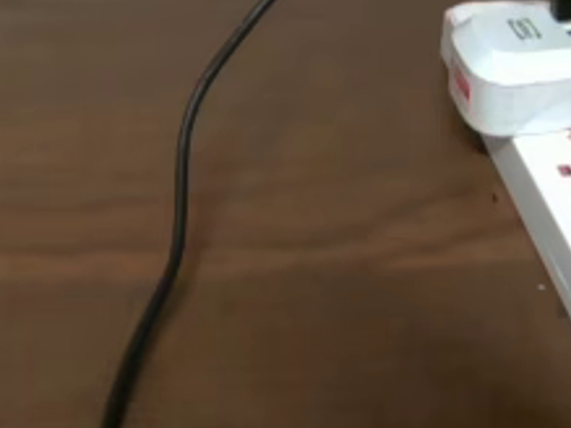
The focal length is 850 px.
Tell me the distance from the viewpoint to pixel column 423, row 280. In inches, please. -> 12 inches
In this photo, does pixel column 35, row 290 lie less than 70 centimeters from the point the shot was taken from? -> yes
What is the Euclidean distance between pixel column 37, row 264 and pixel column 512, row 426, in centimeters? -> 18 centimeters
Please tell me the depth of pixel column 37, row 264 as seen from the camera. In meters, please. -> 0.33 meters
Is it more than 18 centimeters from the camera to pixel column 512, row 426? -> yes
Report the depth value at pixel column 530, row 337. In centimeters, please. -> 30 centimeters
